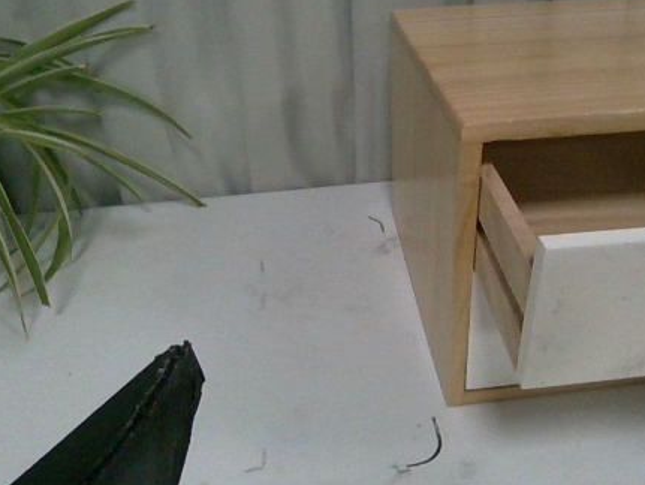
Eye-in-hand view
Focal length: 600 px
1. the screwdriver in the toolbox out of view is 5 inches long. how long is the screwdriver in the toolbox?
the screwdriver is 5 inches long.
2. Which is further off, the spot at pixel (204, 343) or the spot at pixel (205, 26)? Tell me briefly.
the spot at pixel (205, 26)
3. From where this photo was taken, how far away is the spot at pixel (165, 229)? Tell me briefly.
I'd say 63.2 centimetres.
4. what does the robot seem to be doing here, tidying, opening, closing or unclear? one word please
unclear
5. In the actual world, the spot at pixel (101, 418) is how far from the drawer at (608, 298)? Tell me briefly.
About 21.1 centimetres.
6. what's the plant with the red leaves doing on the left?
its leaves are green, and they're just hanging over the table
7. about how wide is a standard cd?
a standard cd is about 12 centimeters across.
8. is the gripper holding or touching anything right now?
nothing that i can see
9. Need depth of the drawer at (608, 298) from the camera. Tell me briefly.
Roughly 23.5 centimetres from the viewpoint.
